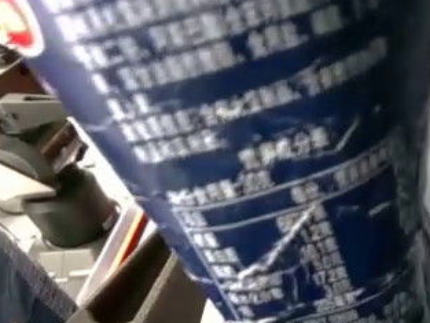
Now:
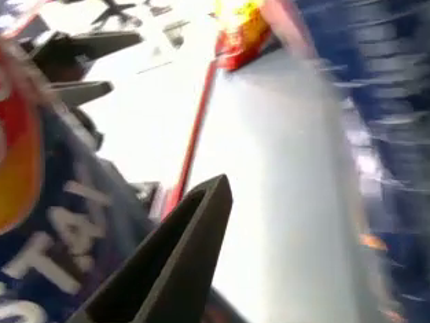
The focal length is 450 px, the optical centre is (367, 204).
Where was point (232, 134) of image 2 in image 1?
hidden
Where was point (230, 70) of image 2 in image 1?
hidden
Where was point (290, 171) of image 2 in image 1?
hidden
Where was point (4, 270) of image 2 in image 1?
out of view
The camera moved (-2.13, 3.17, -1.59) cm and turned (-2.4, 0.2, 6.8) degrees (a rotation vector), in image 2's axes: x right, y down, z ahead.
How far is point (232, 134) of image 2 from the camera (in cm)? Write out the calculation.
In image 1: hidden, so can't triangulate
Depth by eye ≈ 38.0 cm
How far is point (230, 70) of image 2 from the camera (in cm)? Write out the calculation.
In image 1: hidden, so can't triangulate
Depth by eye ≈ 46.8 cm
